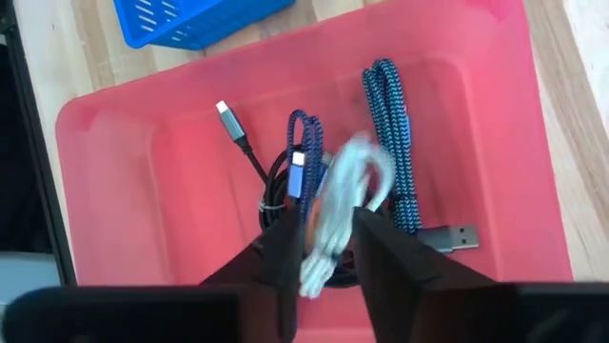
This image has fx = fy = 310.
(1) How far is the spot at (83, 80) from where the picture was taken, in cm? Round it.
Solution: 27 centimetres
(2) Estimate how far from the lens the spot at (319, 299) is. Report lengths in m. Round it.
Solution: 0.21 metres
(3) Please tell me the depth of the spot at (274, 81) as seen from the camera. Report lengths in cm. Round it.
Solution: 22 centimetres
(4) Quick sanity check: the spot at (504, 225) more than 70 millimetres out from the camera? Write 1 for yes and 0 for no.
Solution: 1
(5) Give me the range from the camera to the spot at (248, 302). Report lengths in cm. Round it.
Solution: 4 centimetres
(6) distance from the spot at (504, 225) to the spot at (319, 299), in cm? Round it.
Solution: 12 centimetres
